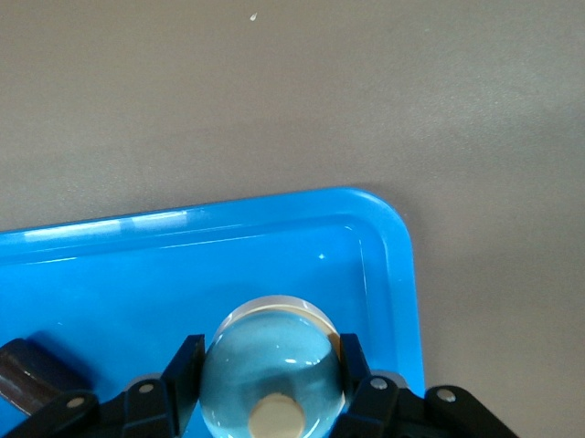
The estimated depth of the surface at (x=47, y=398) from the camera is 8.5 inches.
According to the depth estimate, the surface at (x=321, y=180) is 8.4 inches from the camera.
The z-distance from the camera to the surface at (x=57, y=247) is 7.7 inches.
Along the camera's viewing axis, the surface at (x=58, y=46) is 8.4 inches out.
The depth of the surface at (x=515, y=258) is 8.3 inches.
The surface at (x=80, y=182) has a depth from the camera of 8.8 inches.
